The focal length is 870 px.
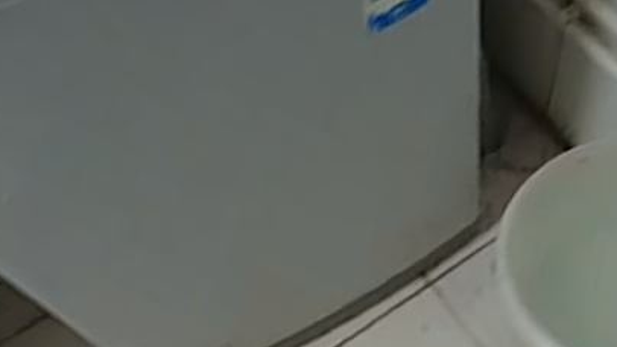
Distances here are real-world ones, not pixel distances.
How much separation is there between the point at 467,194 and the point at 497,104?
22.2 centimetres

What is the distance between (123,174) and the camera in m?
1.120

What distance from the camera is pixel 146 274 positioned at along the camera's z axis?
119.6 cm

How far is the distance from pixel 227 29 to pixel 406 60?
238 millimetres

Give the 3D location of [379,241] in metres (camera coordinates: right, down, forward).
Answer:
(0.100, 0.095, 1.226)

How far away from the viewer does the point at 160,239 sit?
1.184 m

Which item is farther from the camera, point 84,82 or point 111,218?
point 111,218

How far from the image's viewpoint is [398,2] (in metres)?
0.715

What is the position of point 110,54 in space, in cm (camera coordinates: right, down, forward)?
(-22.4, -13.6, 103.1)

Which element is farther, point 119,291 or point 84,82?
point 119,291

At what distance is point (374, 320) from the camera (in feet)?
4.049

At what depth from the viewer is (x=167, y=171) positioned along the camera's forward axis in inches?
45.02

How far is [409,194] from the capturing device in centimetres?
120.9

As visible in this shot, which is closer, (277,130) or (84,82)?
(84,82)

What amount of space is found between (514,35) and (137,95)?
58.0 cm

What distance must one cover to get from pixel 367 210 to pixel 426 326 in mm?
181

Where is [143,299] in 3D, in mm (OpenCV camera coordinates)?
(-219, 168, 1200)

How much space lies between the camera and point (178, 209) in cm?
117.8

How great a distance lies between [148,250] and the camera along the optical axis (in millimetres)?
1183

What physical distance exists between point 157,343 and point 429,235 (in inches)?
15.77

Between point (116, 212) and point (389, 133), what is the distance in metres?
0.372
